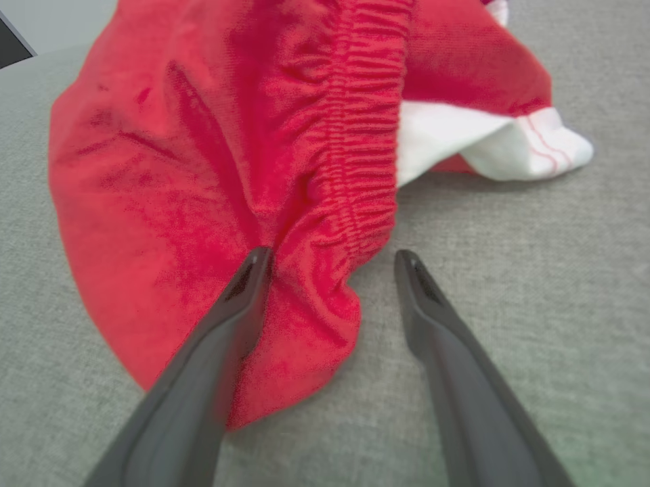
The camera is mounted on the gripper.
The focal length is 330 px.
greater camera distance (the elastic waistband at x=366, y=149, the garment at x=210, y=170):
The garment.
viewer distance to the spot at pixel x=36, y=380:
11.0 cm.
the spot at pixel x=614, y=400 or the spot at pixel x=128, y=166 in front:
The spot at pixel x=614, y=400.
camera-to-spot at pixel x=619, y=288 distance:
8.0 cm.
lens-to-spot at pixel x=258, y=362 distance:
8.8 cm.
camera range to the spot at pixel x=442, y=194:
10.8 cm.
